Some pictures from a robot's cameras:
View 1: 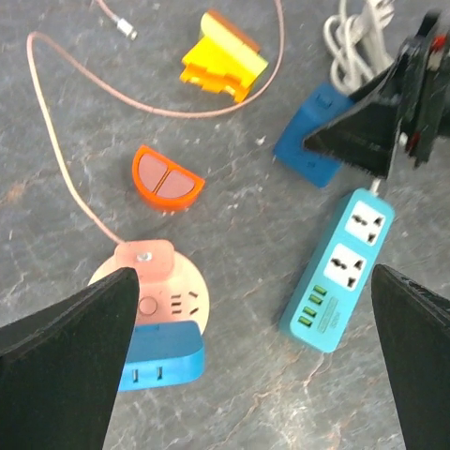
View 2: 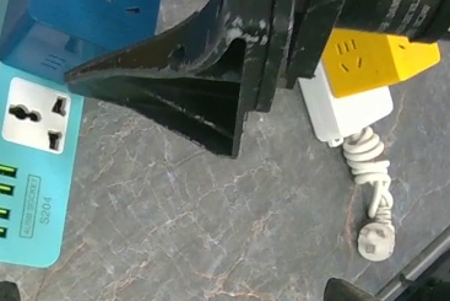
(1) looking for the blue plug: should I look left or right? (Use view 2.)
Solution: left
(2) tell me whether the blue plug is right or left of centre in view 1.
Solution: right
